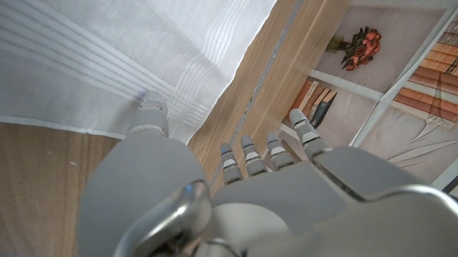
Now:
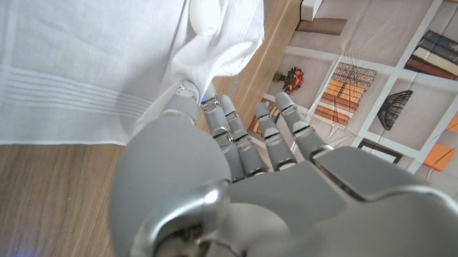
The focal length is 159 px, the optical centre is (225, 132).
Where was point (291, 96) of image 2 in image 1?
[355, 73]
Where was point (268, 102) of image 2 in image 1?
[316, 82]
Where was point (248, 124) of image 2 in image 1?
[285, 112]
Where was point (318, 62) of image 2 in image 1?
[413, 16]
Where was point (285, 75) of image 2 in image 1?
[348, 41]
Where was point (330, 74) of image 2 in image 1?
[437, 35]
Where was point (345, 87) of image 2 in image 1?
out of view
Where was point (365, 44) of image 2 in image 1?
out of view
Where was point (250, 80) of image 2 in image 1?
[296, 51]
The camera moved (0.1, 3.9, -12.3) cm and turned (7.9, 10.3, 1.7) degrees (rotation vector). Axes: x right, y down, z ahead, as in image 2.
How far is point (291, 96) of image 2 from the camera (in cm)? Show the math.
Same point in image 1: (355, 73)
Lens distortion: small
With the camera's turn undone = (355, 73) rotated by (-7.9, -10.3, -1.7) degrees = (308, 99)
Disparity in x = 308 − 291 = 17 px
Pixels from centre = 308 − 225 = 83 px
Depth = (focal length × move right − pixels from centre × move ahead) ÷ disparity = (159 × 0.1 − 83 × (-12.3)) ÷ 17 = (15.9 − (-1020.9)) ÷ 17 = 1036.8 ÷ 17 = 61.0 cm
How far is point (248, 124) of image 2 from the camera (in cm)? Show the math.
Same point in image 1: (285, 112)
Lens distortion: small
With the camera's turn undone = (285, 112) rotated by (-7.9, -10.3, -1.7) degrees = (253, 133)
Disparity in y = 133 − 124 = 9 px, too small to triangulate
Depth ≈ 65.9 cm
